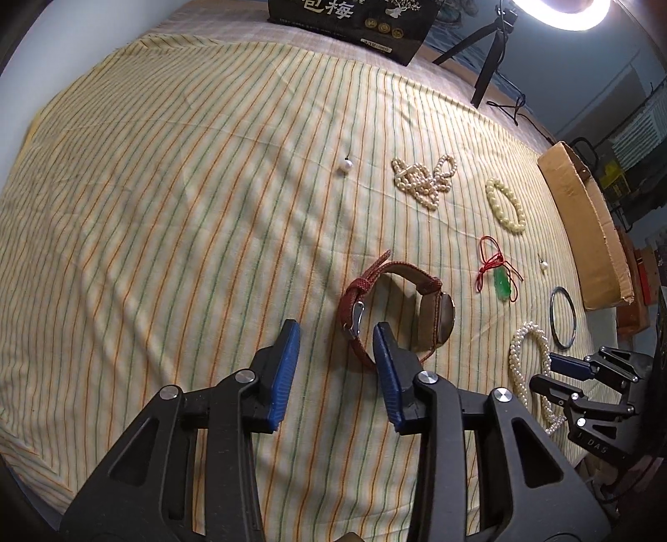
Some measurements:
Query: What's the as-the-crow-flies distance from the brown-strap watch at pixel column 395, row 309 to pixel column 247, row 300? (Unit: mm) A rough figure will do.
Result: about 80 mm
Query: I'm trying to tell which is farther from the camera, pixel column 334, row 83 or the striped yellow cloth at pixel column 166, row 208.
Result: pixel column 334, row 83
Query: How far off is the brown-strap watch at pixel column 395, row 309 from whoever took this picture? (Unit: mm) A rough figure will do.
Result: about 140 mm
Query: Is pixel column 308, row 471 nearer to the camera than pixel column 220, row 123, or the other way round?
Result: pixel column 308, row 471
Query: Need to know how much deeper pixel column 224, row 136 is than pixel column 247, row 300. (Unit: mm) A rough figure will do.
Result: about 26 mm
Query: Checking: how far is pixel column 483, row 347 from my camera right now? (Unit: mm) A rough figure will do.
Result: about 149 mm
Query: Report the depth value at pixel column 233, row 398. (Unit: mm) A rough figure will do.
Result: about 66 mm
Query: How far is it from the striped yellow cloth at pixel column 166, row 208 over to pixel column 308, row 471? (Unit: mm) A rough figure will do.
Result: about 158 mm
